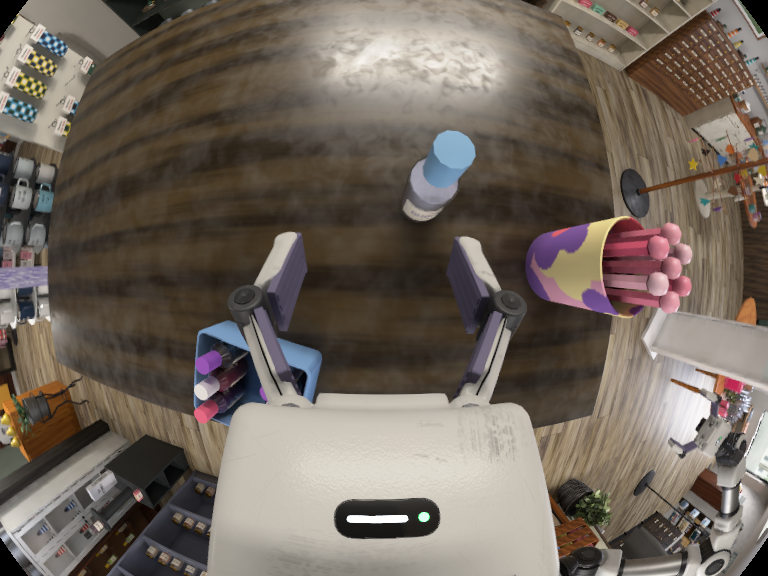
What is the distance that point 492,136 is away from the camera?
0.335 m

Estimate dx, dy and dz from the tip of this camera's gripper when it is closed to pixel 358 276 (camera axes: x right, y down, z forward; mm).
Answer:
(-29, -1, 209)

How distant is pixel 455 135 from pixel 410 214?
0.476ft

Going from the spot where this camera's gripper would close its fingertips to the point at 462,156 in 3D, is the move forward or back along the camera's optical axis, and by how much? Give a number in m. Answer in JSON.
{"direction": "forward", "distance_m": 0.035}

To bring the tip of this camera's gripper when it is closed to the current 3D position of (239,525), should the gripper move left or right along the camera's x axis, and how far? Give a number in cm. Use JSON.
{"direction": "left", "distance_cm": 2.4}

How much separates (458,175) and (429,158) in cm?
2.5

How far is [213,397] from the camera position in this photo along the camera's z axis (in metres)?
0.279

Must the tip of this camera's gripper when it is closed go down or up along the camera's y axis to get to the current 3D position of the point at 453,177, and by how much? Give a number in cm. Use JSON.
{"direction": "up", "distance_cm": 6.9}

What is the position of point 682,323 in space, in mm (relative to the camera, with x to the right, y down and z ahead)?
(2647, 315, 1393)

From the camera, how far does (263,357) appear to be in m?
0.078

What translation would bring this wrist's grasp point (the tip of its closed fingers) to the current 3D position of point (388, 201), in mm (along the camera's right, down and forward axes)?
(9, -97, 203)

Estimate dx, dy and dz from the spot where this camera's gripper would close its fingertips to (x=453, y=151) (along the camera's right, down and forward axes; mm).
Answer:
(51, -81, 35)

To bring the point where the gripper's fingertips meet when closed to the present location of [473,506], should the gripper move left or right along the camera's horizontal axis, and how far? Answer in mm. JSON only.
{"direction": "right", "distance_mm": 20}

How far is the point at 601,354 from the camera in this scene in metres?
0.363

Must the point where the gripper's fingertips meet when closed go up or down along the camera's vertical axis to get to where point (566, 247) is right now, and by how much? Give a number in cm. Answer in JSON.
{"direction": "up", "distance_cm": 3.2}

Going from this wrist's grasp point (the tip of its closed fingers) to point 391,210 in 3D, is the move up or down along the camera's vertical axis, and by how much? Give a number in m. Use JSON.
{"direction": "up", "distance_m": 0.085}

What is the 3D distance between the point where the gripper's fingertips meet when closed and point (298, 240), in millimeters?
40

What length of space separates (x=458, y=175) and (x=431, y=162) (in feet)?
0.075

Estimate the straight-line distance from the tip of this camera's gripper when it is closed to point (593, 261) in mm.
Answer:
214

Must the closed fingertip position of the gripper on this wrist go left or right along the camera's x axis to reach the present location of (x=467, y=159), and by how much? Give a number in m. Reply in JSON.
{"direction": "right", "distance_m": 0.061}
